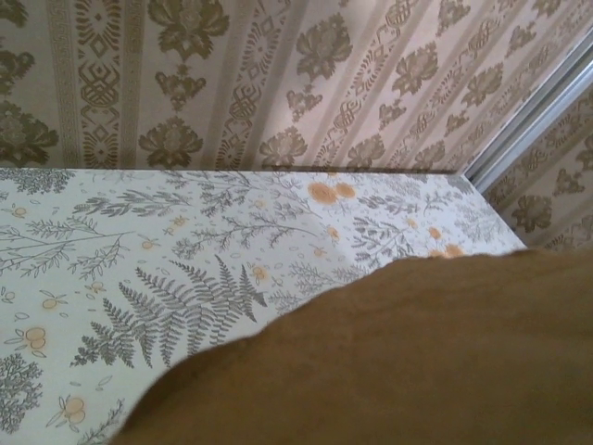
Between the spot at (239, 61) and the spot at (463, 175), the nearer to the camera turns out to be the spot at (239, 61).
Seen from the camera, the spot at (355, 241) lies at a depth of 17.4 in.
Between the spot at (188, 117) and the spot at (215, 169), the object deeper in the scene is the spot at (215, 169).
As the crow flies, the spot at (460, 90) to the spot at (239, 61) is 13.1 in.
